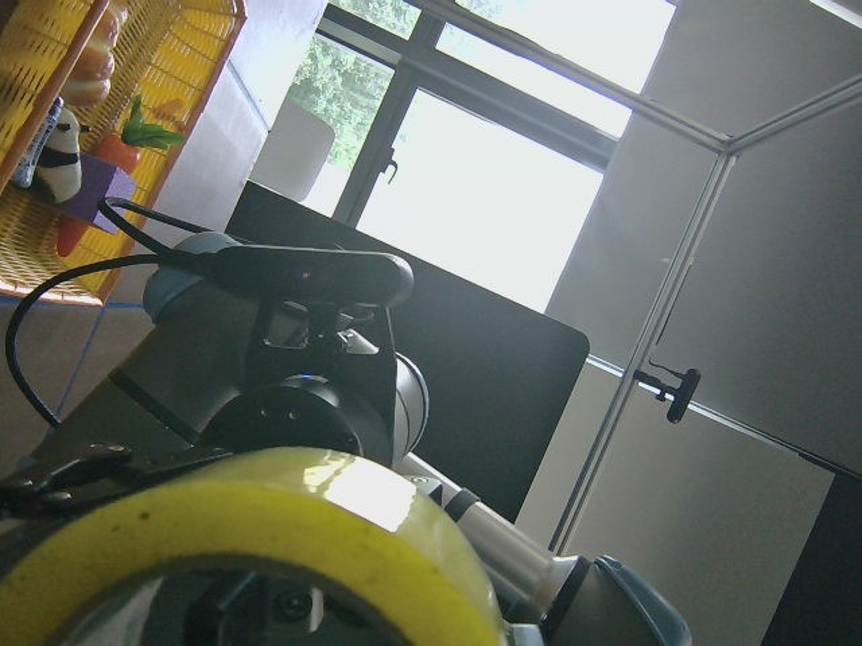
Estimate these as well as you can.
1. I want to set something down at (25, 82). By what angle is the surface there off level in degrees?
83
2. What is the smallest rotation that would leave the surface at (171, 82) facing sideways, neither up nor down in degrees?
35
